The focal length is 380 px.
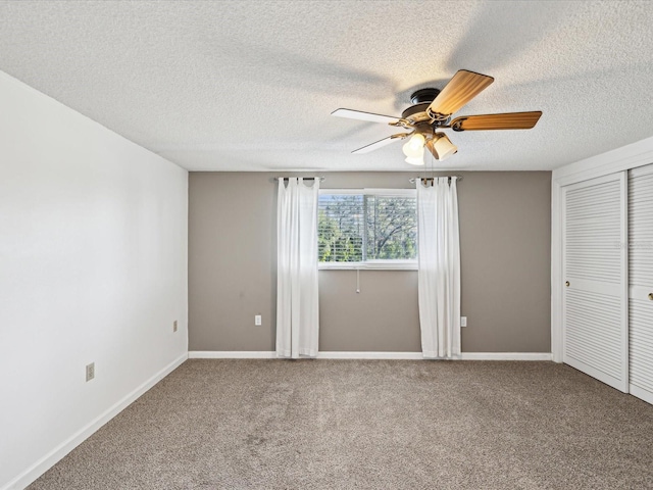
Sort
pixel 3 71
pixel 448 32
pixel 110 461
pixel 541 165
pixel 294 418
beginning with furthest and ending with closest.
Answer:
1. pixel 541 165
2. pixel 294 418
3. pixel 110 461
4. pixel 3 71
5. pixel 448 32

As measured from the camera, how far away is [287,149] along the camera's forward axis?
3479 millimetres

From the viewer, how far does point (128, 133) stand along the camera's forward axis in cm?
297

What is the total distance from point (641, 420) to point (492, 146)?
2.44 m

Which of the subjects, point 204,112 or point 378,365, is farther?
point 378,365

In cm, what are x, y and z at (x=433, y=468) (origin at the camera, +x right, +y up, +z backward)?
(65, -135, -229)

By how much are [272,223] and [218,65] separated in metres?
2.71

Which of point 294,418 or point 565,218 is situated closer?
point 294,418

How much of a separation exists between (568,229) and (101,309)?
15.2ft

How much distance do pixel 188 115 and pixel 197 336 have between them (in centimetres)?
280

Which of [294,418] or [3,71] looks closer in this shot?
[3,71]

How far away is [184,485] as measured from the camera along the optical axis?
2.13 meters

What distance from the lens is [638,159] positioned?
3213 mm

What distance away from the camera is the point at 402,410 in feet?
10.1

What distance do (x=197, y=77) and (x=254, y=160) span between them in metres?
1.93

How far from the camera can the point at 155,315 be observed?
12.0 ft

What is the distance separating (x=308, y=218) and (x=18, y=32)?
3086mm

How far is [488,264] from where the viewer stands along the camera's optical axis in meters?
4.46

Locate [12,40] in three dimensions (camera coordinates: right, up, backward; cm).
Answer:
(-134, 88, -162)

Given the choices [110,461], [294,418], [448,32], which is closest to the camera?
[448,32]

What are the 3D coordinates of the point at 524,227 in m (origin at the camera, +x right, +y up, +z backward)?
(2.33, 0.21, -4.45)

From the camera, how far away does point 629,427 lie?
2.78 metres

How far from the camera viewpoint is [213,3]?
4.54 ft
